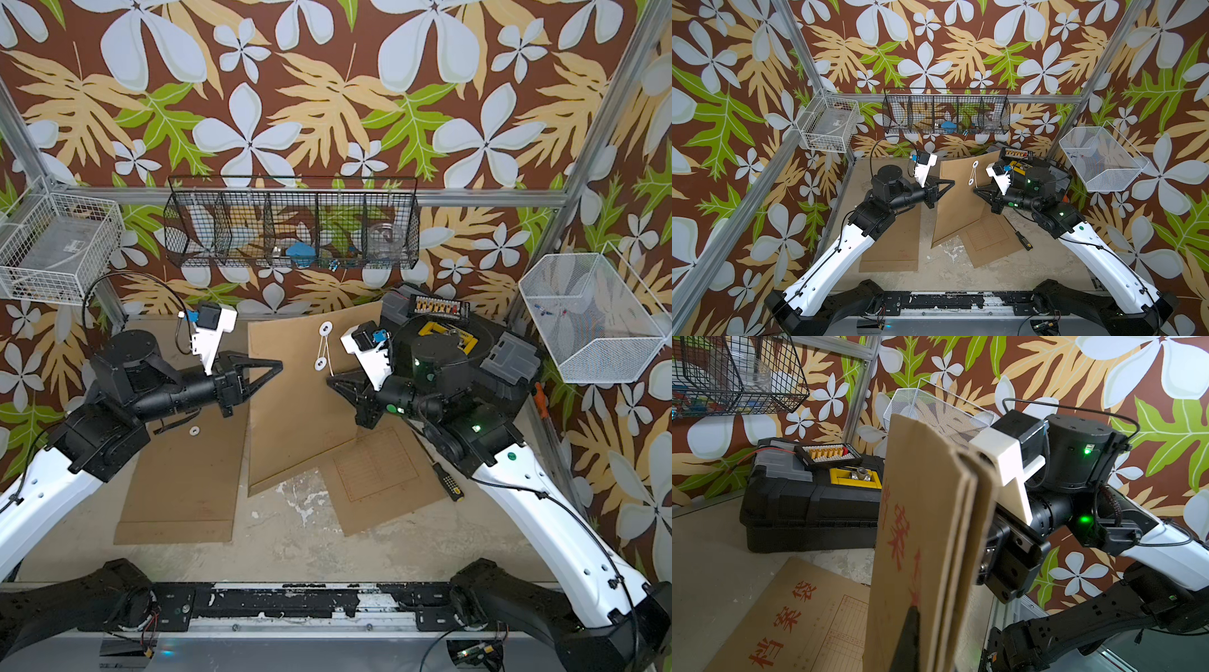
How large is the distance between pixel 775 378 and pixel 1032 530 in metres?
0.637

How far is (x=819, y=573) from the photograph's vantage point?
1.672 feet

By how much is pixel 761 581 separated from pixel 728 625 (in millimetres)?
83

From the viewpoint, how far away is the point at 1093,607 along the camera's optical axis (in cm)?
44.6

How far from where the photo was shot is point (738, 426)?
0.489m

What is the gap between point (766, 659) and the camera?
364 mm

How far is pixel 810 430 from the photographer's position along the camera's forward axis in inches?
27.03

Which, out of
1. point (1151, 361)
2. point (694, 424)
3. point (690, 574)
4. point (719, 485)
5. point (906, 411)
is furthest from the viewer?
point (906, 411)

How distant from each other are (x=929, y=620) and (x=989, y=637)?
642mm

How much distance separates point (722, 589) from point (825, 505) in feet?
0.741

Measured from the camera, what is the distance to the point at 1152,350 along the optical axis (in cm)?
48.1

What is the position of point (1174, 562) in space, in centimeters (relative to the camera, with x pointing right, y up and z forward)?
(29.7, -6.9, 31.3)

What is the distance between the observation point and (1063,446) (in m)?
0.218

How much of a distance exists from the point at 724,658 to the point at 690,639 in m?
0.061

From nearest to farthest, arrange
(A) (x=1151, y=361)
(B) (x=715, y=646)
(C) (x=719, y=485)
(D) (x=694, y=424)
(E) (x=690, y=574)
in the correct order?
(B) (x=715, y=646) < (E) (x=690, y=574) < (D) (x=694, y=424) < (A) (x=1151, y=361) < (C) (x=719, y=485)

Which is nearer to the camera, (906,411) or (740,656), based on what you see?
(740,656)

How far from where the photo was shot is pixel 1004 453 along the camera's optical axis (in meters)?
0.152

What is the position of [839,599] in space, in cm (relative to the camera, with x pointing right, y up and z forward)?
(-22.2, -19.5, 49.1)

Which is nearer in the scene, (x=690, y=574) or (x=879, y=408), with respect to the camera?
(x=690, y=574)

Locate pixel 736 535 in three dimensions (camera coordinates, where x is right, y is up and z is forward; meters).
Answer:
(-0.458, -0.066, 0.474)

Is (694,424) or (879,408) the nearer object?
(694,424)

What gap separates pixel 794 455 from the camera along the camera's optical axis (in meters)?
0.470

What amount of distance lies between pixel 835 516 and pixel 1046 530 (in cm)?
42.4
